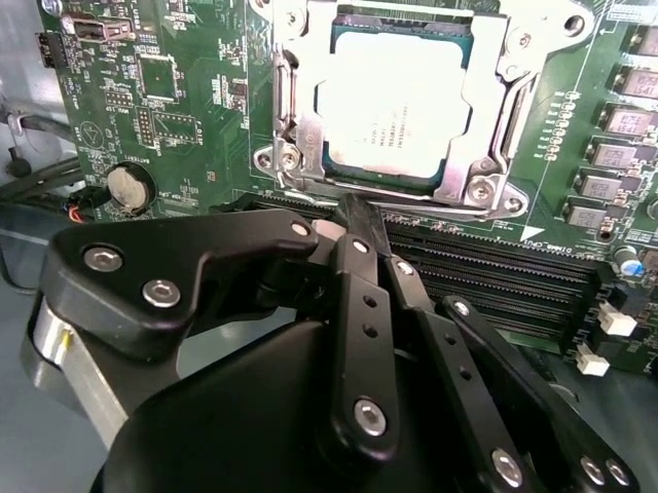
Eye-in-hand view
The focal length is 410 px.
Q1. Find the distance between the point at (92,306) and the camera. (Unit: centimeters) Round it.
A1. 7

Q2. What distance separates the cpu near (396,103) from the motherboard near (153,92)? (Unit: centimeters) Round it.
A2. 10

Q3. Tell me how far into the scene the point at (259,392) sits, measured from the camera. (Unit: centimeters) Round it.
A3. 7

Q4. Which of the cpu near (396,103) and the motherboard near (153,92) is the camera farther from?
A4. motherboard

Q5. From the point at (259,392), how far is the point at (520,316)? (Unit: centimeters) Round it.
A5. 13

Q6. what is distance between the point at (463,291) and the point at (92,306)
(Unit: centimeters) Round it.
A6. 13

